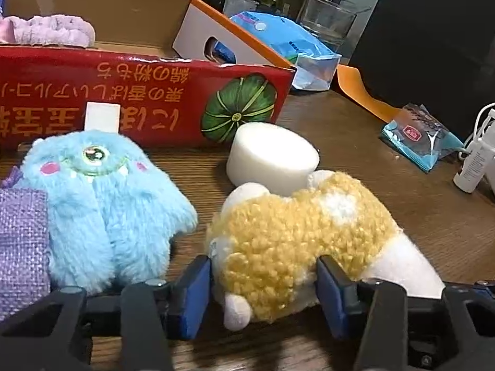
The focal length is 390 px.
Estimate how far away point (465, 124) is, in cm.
46.6
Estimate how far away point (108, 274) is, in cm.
14.8
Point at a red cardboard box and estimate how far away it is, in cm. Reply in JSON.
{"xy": [70, 100], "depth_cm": 20.4}
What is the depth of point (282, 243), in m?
0.145
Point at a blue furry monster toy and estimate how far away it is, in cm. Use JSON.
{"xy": [106, 204], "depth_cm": 15.9}
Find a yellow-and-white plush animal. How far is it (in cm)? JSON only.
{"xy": [310, 240], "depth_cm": 15.0}
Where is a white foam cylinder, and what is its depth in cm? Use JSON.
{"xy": [273, 157], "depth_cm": 24.5}
